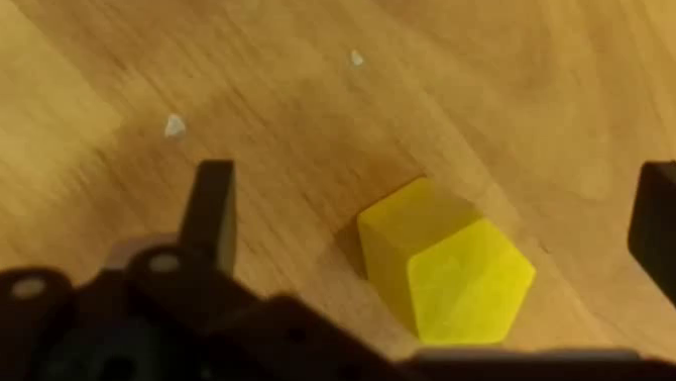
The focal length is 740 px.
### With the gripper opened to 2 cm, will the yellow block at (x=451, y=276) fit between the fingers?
No.

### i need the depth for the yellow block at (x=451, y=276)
206 mm.

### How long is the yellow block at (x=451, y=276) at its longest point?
54 mm.

